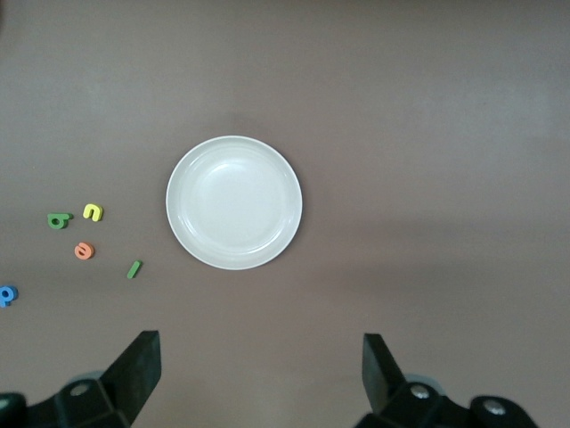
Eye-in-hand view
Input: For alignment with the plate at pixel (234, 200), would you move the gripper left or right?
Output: Left.
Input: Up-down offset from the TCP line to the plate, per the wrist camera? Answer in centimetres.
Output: Up by 4.1 centimetres.
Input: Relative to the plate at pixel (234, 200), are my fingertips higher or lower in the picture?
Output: Lower.
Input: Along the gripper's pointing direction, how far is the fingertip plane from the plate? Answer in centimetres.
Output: 36.9 centimetres.
